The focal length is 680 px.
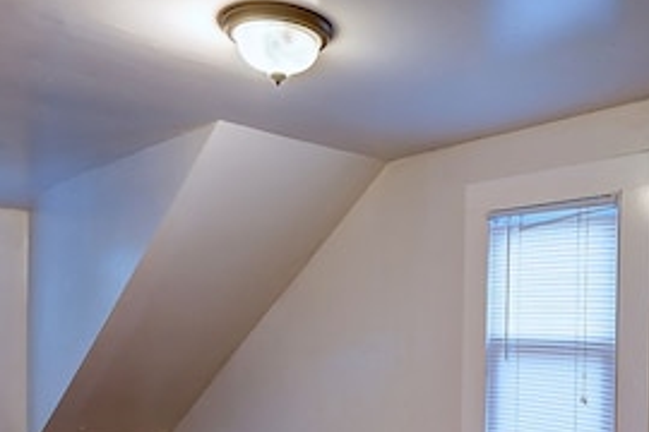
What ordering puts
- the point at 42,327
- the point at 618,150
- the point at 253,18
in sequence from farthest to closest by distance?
the point at 42,327, the point at 618,150, the point at 253,18

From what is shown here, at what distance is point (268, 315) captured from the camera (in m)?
4.17

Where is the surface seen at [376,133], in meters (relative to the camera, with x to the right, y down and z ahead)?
(0.24, -0.34, 2.97)

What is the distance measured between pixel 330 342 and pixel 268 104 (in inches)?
58.5

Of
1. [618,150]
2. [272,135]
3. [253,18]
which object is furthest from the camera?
[272,135]

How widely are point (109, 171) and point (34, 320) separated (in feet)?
4.63

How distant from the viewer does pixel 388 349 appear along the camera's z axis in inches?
130

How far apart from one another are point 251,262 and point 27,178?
1.26 m

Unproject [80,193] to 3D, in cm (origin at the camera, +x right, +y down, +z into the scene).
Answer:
(-126, -9, 397)

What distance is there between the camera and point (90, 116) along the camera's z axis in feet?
9.53

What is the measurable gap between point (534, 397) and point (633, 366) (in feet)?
1.52

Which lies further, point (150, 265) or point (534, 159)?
point (150, 265)

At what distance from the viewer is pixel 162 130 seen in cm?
308

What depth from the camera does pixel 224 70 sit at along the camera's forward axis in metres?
2.36

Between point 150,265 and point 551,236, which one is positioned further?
point 150,265

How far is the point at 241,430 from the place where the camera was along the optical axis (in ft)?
14.1

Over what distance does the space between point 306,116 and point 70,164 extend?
4.77 feet

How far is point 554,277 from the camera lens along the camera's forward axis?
257 centimetres

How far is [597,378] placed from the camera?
2.37m

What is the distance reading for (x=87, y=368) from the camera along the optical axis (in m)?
3.94

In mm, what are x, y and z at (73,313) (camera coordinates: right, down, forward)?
(-1346, 562, 4024)

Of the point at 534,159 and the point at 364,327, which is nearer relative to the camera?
the point at 534,159

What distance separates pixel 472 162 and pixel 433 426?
120 centimetres
